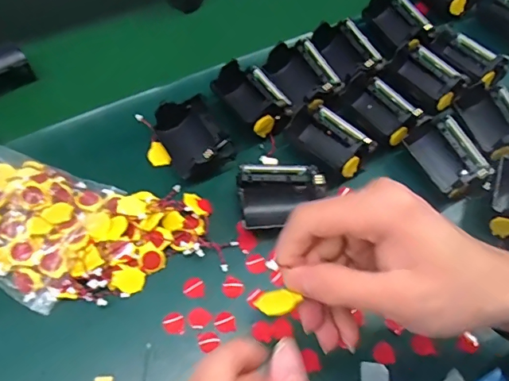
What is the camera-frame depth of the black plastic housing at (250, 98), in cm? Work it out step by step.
Edges: (221, 67), (283, 128)
True span parallel to the image plane: about 8.2 cm
Span in pixels = sqrt((283 - 221)^2 + (128 - 67)^2) = 87 px
Focal length: about 460 px
Distance = focal length * true span / span in pixels = 460 * 8.2 / 87 = 43.4 cm
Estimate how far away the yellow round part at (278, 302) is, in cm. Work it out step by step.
Edges: (253, 305), (302, 296)
True span parallel to the image plane: about 2.7 cm
Span in pixels = sqrt((302 - 253)^2 + (305 - 296)^2) = 50 px
Distance = focal length * true span / span in pixels = 460 * 2.7 / 50 = 24.8 cm
